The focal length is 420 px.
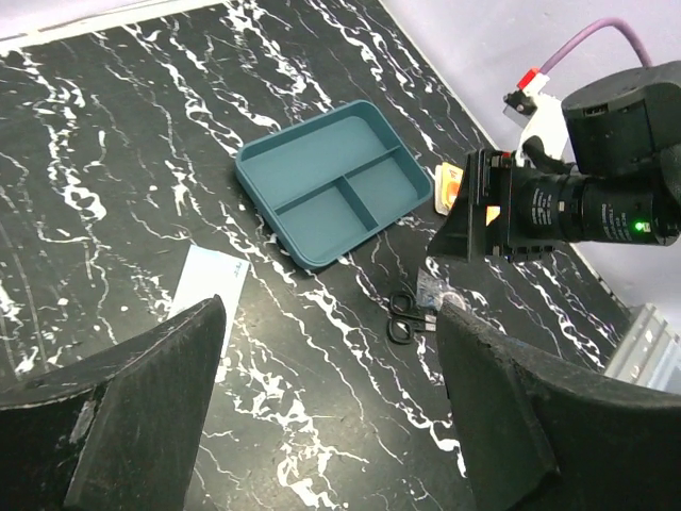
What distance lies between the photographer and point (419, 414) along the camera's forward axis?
1.467ft

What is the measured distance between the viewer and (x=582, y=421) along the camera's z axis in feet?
0.199

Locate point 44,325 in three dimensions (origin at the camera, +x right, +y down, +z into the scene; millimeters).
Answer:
(-241, 56, 345)

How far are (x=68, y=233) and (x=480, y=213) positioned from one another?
37.3 centimetres

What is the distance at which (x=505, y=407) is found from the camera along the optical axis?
88 millimetres

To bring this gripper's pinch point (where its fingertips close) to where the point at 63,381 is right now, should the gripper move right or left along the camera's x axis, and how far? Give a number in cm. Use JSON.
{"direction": "left", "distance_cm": 4.8}

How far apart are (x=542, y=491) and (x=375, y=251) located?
16.81 inches

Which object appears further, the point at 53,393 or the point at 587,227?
the point at 587,227

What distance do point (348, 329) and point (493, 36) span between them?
49.5 centimetres

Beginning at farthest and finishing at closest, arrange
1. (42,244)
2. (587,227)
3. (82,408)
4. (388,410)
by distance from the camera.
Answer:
(388,410), (42,244), (587,227), (82,408)

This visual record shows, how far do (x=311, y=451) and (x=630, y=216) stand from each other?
12.88 inches

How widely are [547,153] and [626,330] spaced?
41.2 cm

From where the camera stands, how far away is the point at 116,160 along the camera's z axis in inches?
16.39

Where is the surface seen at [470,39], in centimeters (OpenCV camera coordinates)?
(21.5, -34.0, 64.5)

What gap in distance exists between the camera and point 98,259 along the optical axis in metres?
0.379

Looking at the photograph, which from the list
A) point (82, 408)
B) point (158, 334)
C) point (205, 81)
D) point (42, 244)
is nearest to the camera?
point (82, 408)

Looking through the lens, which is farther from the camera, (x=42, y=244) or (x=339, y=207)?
(x=339, y=207)

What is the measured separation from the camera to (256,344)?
1.334ft

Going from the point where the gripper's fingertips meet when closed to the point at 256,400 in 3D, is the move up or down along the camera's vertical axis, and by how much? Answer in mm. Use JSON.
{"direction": "down", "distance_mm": 114}

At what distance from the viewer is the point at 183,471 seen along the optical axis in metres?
0.112

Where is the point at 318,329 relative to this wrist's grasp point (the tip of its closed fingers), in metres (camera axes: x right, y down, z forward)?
(-0.013, 0.055, 0.287)

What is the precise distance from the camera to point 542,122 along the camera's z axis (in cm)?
36.0

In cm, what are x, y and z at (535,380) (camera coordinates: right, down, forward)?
(3.8, 2.3, 7.8)

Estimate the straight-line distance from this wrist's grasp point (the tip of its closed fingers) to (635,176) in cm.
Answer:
25.7

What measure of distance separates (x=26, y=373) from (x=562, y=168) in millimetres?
473

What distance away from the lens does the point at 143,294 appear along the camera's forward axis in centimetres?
38.3
